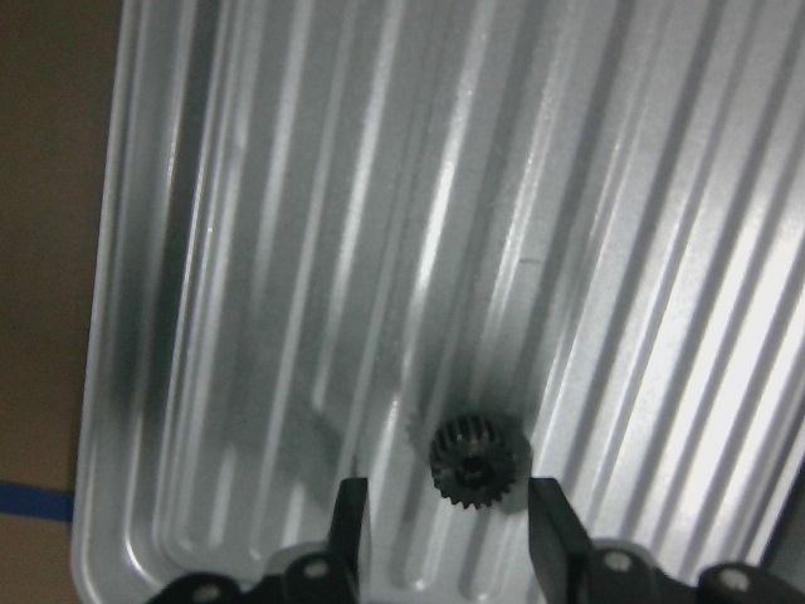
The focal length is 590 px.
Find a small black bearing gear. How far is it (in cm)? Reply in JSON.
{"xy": [471, 453], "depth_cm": 14.6}
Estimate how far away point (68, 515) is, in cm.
16.4
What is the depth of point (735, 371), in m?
0.153
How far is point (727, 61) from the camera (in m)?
0.135
